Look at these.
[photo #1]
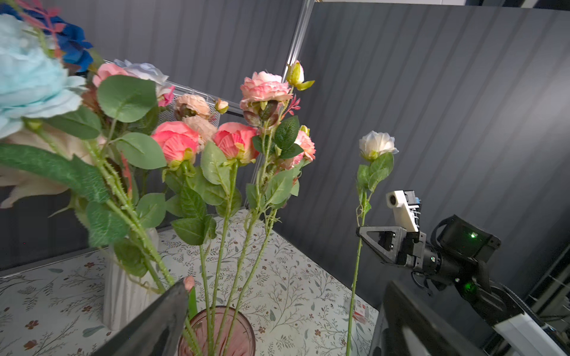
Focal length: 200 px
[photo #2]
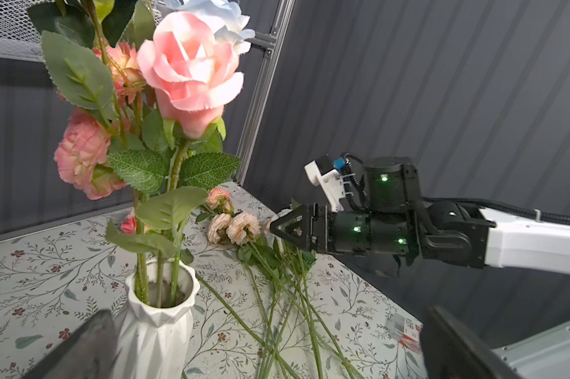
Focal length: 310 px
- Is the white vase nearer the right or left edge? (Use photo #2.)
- Left
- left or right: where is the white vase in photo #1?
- Left
